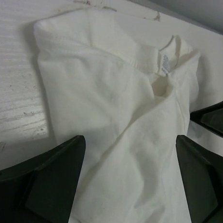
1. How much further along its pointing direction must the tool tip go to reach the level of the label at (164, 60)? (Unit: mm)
127 mm.
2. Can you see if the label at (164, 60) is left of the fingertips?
No.
